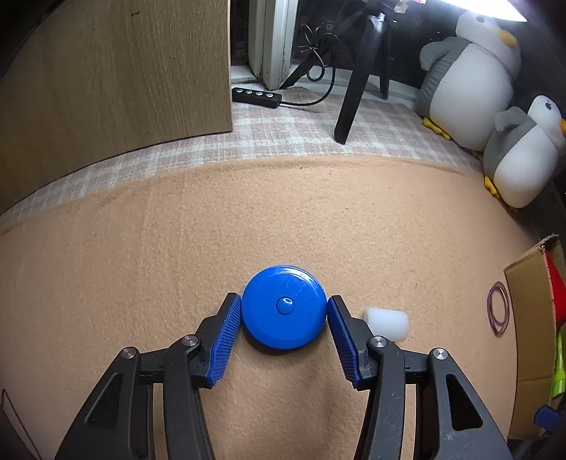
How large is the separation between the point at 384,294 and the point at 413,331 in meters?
0.037

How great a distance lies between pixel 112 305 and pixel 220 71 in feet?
0.701

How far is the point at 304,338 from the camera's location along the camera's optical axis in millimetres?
113

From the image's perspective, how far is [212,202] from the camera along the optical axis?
0.161 m

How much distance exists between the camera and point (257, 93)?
0.227 m

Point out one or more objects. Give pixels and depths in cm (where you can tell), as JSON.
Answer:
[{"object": "cardboard box", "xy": [527, 318]}, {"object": "tan felt mat", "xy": [141, 265], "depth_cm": 13.4}, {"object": "black tripod", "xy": [357, 88], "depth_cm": 17.3}, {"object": "round blue tape measure", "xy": [283, 311], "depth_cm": 11.6}, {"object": "wooden cabinet", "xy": [117, 71]}, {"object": "small white cap", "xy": [387, 324], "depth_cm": 11.9}]

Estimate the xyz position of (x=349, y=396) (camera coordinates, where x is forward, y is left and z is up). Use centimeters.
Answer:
(10.9, -4.1, -9.8)

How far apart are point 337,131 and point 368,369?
21.5 cm

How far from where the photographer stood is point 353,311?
133 mm

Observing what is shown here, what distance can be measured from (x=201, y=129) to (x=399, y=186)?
20.6 centimetres

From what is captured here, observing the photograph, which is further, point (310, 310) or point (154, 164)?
point (154, 164)

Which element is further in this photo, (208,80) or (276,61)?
(276,61)

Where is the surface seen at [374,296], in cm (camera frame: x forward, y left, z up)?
(13.9, -6.2, -3.8)

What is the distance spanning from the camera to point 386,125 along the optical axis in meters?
0.240

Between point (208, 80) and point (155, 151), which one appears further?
point (155, 151)

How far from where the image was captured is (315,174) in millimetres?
181

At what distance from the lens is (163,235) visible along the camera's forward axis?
0.477 ft

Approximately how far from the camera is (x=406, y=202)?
0.586 ft
